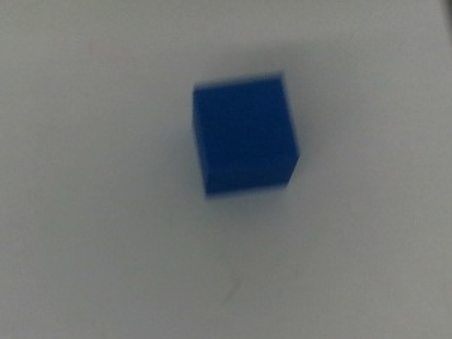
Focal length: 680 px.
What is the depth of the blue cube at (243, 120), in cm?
37.8
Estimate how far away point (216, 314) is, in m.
0.390
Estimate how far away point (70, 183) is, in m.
0.414
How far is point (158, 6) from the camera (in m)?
0.446
